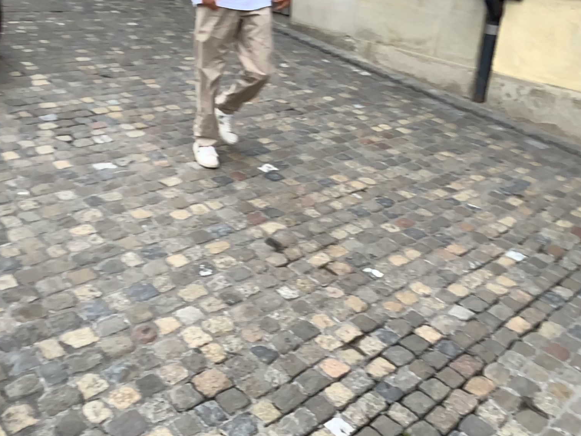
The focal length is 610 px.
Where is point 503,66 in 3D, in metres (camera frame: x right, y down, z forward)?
(1.57, -1.12, 4.54)

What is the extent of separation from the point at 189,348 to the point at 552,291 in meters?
1.56

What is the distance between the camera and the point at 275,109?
167 inches

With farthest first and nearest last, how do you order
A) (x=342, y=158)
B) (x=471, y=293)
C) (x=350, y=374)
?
(x=342, y=158) → (x=471, y=293) → (x=350, y=374)

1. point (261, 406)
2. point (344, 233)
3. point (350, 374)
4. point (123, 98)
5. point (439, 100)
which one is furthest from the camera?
point (439, 100)

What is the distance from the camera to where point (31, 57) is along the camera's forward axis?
4538 millimetres

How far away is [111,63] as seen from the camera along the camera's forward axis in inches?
183

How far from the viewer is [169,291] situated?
2263 mm

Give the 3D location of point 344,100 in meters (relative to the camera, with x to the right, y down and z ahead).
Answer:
(0.41, -0.88, 4.62)

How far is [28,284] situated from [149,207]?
2.44 ft

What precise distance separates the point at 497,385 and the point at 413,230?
102cm

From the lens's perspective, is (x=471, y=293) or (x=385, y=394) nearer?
(x=385, y=394)

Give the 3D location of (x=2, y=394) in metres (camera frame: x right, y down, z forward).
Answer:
(-0.82, 0.50, 1.71)

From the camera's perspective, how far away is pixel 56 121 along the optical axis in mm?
3534

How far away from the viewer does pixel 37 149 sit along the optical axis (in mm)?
3157

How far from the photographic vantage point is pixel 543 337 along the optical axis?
2302 millimetres

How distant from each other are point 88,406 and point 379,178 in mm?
2137

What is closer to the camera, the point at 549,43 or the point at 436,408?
the point at 436,408

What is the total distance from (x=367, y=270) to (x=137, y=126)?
181 cm

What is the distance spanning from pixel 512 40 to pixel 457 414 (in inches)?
132

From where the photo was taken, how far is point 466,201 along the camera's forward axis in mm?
3285

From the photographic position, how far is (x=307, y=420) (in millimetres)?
1804

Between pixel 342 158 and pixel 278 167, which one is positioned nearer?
pixel 278 167
